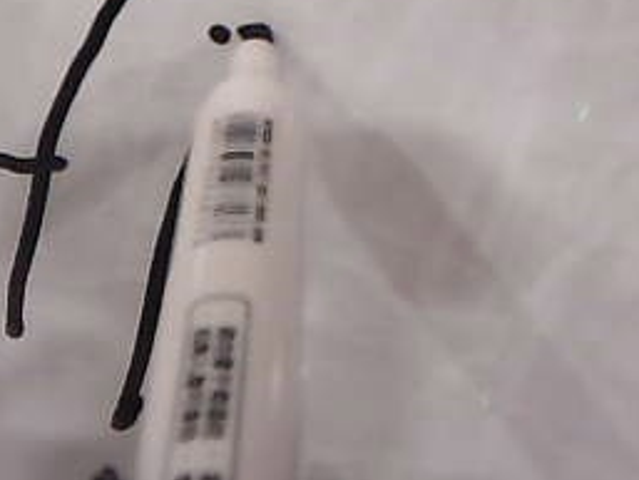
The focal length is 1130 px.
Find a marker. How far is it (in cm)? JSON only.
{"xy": [220, 436], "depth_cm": 10.0}
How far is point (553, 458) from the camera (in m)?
0.19
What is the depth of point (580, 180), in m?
0.17
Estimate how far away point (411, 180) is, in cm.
17.8
